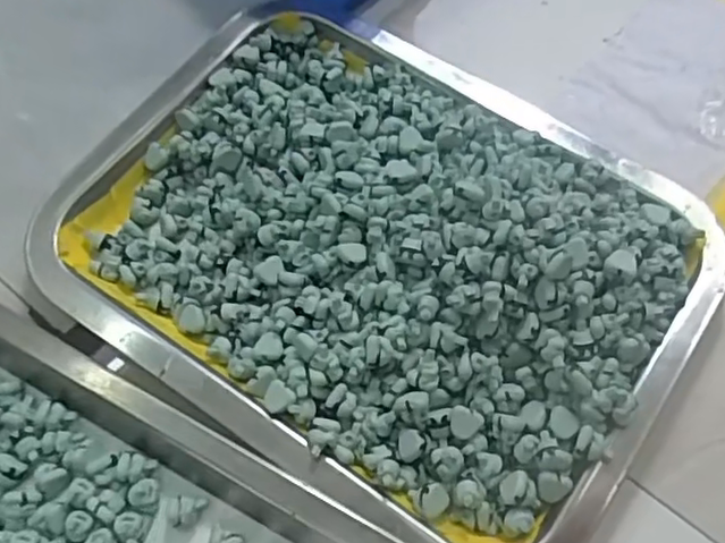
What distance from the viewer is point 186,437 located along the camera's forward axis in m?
0.273

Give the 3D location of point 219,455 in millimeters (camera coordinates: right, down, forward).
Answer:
(-52, 68, 268)

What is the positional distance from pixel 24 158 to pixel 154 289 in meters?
0.113

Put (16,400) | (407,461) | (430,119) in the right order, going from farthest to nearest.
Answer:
(430,119), (16,400), (407,461)

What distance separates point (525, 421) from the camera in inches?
10.56

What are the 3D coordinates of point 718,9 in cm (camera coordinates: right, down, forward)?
(18.9, -13.9, 37.0)

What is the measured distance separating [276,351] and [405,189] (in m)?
0.086

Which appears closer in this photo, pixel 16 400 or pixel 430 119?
pixel 16 400

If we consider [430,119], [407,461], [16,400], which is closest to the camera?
[407,461]

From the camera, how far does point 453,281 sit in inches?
10.68

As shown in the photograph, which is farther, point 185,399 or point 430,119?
point 430,119

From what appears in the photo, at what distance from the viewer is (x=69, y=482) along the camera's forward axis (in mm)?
281

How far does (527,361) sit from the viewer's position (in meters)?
0.276

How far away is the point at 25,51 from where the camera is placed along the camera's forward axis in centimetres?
40.4

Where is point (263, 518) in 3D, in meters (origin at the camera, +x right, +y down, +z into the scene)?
(-0.036, 0.092, 0.268)

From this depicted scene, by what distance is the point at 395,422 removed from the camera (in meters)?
0.270

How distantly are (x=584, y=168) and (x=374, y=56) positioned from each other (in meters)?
0.117

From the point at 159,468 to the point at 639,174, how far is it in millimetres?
236

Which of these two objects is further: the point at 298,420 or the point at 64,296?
the point at 64,296

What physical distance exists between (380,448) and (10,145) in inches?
9.69

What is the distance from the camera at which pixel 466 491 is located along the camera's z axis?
0.837 ft

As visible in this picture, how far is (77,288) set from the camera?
12.16 inches
